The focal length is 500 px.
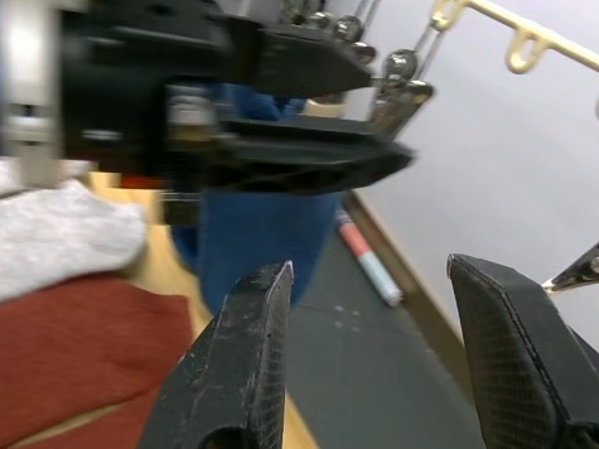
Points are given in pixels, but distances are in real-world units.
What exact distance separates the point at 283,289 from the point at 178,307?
261 mm

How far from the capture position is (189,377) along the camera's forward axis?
0.223 ft

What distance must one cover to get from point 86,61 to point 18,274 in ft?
0.746

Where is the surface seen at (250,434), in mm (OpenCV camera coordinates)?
(-6, 25, 60)

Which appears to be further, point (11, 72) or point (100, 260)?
point (100, 260)

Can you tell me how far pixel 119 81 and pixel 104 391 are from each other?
0.700 feet

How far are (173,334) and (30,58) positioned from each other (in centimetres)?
22.7

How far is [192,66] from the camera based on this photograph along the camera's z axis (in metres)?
0.141

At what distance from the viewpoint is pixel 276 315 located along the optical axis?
0.273ft

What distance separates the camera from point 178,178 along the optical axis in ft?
0.507

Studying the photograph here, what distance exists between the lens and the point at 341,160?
0.159 meters

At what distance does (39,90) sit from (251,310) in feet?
0.313

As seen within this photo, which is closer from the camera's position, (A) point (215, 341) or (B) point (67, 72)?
(A) point (215, 341)

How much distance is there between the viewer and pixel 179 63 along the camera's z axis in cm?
14.0

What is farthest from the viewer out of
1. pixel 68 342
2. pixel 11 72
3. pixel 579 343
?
pixel 68 342

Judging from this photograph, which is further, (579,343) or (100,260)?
(100,260)

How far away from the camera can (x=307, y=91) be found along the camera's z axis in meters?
0.190

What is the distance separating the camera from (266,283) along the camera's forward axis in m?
0.086

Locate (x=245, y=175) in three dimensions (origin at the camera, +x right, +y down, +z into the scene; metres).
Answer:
(-0.016, -0.015, 0.154)

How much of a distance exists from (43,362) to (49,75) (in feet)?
0.694

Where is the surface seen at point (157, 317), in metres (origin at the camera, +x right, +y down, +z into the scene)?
(-0.092, 0.060, 0.328)

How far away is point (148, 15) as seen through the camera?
0.140 meters

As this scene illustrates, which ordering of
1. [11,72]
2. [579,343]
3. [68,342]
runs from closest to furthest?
[579,343], [11,72], [68,342]
